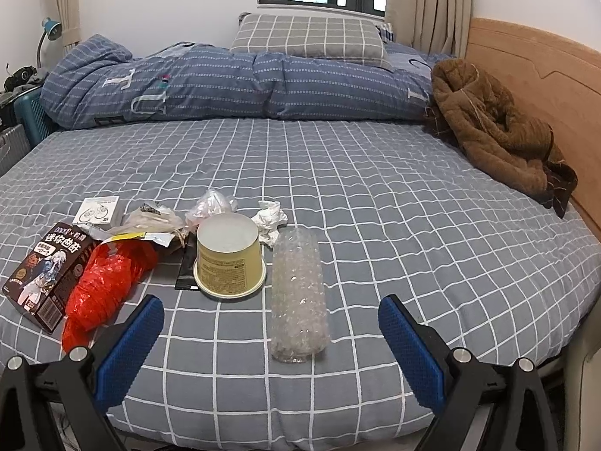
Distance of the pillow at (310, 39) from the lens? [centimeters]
83.6 centimeters
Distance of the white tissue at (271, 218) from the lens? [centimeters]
36.3 centimeters
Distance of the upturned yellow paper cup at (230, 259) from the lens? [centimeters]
26.0 centimeters
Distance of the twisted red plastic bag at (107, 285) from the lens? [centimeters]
25.1 centimeters
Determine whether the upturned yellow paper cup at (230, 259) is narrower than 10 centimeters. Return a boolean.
True
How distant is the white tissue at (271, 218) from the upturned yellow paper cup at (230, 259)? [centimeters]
11.9 centimeters
